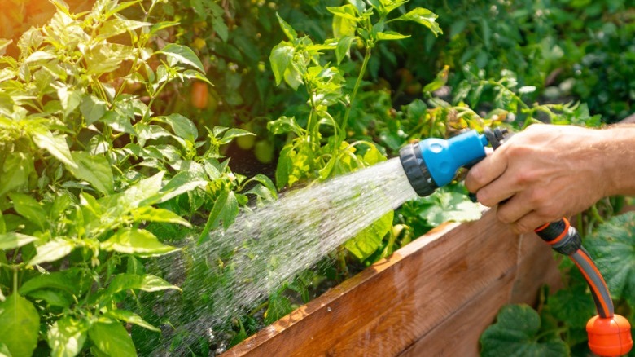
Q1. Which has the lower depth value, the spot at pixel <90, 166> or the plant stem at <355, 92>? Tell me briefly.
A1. The spot at pixel <90, 166>, it seems.

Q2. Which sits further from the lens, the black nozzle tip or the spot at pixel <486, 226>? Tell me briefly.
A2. The spot at pixel <486, 226> is the farther one.

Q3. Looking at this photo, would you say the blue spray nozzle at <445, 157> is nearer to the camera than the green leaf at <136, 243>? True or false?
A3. false

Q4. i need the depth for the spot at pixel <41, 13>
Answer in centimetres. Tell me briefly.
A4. Roughly 131 centimetres.

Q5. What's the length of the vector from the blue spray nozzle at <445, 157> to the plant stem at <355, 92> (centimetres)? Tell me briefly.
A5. roughly 16 centimetres

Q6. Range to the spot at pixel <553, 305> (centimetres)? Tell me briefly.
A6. That's 160 centimetres.

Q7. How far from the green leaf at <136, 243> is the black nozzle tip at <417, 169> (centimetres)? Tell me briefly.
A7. I get 35 centimetres.

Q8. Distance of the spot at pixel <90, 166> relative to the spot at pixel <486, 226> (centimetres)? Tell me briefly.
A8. Somewhere around 62 centimetres.

